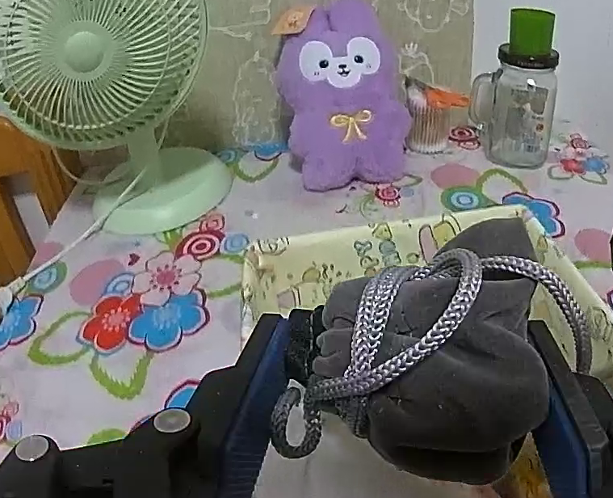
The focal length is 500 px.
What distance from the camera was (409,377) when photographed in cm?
9.4

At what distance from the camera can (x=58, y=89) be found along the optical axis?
37.1 cm

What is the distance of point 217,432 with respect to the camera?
0.08 metres

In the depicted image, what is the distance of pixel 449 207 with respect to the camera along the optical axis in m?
0.50

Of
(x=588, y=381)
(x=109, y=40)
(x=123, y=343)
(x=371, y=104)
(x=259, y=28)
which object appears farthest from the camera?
(x=259, y=28)

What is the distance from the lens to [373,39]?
1.721 feet

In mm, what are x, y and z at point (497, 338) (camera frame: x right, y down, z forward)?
(36, 18, 90)

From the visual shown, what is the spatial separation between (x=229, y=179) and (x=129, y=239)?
14.2cm

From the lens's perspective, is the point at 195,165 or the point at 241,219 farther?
the point at 195,165

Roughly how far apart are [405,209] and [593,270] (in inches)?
7.85

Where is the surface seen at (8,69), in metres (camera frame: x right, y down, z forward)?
(-0.272, -0.145, 0.363)

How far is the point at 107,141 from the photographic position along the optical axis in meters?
0.44

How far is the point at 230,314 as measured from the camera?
0.41 metres

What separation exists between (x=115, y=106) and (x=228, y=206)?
18.0 centimetres

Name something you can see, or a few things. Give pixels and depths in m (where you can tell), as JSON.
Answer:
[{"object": "green lid", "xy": [532, 32], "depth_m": 0.457}, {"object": "green desk fan", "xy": [95, 53], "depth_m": 0.357}, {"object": "pale yellow fabric box", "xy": [313, 272], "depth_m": 0.326}, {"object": "grey braided cord", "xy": [372, 317]}, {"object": "purple plush bunny", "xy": [342, 102], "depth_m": 0.510}]

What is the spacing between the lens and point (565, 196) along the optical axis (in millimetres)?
489

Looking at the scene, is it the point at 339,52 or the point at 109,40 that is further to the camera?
the point at 339,52

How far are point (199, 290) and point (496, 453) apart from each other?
36.8 cm
